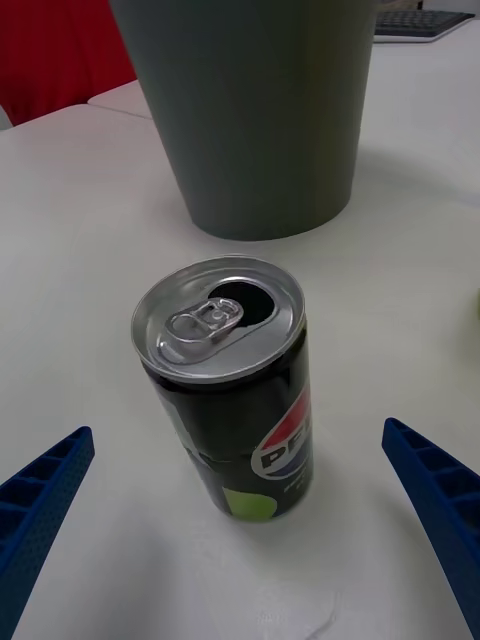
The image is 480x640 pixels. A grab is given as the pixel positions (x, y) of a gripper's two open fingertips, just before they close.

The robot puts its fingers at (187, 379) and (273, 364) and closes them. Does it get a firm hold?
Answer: No

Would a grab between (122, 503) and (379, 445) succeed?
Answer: No

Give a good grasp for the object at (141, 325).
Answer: [[124, 394], [334, 349]]

